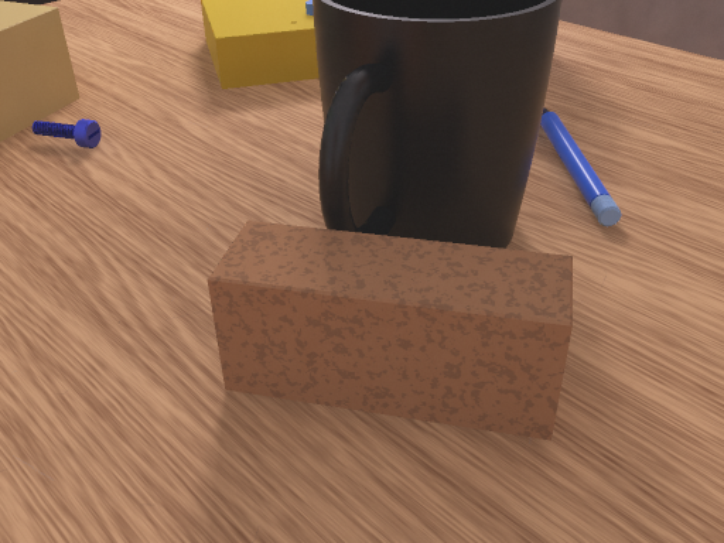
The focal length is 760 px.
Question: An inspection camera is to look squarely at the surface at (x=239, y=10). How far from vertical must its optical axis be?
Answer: 0°

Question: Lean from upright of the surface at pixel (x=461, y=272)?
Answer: 90°

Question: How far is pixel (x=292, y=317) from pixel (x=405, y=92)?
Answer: 9 centimetres

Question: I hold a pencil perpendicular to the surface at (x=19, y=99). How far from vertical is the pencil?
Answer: 90°

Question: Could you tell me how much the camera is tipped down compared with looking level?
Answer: 35°

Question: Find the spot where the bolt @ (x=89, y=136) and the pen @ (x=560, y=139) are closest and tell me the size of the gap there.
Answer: 24 centimetres

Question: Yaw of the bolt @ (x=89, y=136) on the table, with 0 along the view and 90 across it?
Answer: 73°

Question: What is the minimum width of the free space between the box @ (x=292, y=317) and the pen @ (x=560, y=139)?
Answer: 10 centimetres

